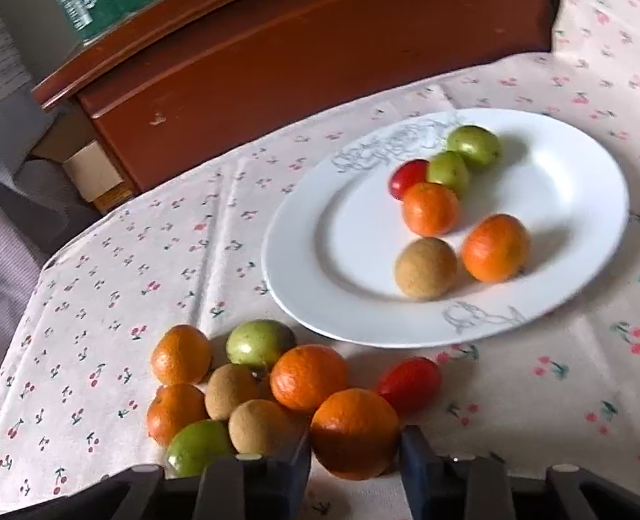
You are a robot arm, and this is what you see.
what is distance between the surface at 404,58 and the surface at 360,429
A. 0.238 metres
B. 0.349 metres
B
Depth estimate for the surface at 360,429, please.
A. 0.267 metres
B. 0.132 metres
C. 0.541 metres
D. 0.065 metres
B
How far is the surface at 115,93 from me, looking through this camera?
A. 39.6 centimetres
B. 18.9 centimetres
A
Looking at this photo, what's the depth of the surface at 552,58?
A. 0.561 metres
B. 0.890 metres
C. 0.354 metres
C
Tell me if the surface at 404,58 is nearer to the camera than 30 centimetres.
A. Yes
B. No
B
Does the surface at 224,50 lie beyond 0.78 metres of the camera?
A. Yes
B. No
B
